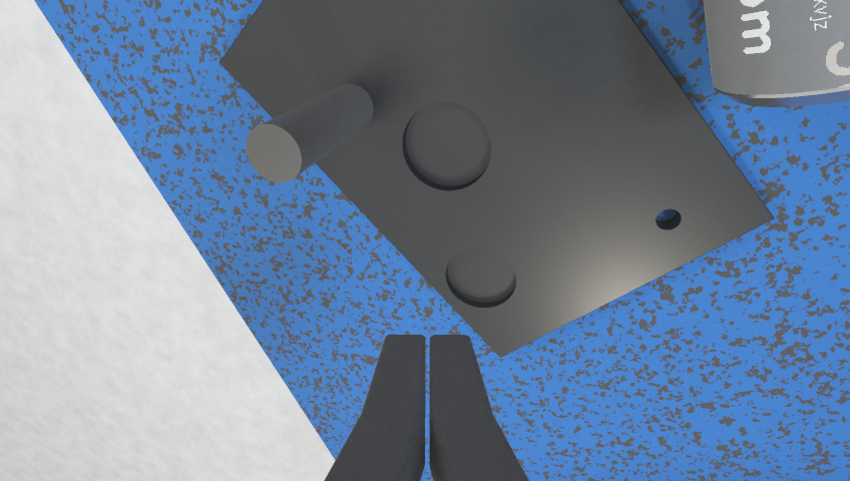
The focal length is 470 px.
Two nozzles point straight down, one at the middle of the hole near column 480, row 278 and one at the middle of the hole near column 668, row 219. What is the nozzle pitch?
0.09 m
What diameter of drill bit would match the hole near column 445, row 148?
0.04 m
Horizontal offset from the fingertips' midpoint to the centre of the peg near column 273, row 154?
0.07 m
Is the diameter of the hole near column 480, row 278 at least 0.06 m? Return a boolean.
False
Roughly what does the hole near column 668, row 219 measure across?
0.01 m
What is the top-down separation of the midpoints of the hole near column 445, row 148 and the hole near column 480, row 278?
0.07 m
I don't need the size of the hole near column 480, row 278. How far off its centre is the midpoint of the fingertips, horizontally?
0.07 m
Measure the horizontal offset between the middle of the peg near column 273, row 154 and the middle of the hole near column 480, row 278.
0.10 m
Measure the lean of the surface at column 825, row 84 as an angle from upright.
61°
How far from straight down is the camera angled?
32°
